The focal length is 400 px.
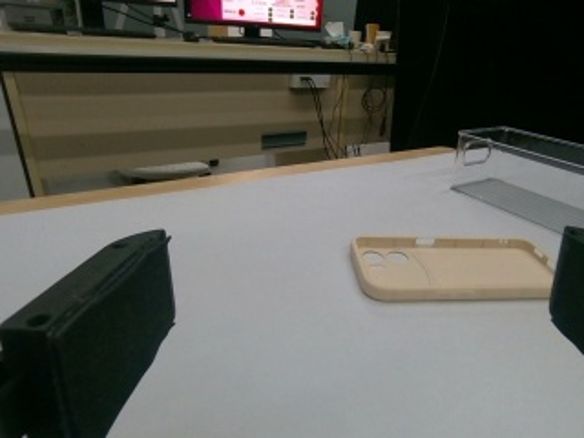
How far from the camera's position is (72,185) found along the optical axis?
149.6 cm

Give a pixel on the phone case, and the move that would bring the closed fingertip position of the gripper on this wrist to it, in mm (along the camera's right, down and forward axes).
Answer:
(453, 269), offset (115, 34, 204)

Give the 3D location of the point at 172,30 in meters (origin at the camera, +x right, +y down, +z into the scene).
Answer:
(-0.488, -0.777, 1.660)

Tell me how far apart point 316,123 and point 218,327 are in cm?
155.5

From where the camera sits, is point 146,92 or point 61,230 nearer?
point 61,230

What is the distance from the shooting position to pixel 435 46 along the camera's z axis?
4.609 feet

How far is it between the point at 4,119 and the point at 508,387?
143.2cm

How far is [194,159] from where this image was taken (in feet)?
5.08

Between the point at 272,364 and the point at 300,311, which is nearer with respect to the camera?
the point at 272,364

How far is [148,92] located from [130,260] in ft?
4.71

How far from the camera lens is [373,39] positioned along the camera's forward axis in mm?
1742

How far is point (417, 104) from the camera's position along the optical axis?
59.79 inches

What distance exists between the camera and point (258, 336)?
243 mm

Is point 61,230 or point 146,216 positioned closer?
point 61,230

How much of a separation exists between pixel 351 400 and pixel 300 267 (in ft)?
0.43

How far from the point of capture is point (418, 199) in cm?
45.8

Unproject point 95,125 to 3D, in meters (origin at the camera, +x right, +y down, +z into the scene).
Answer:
(-0.641, -0.309, 1.344)

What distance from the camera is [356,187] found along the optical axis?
49.5cm
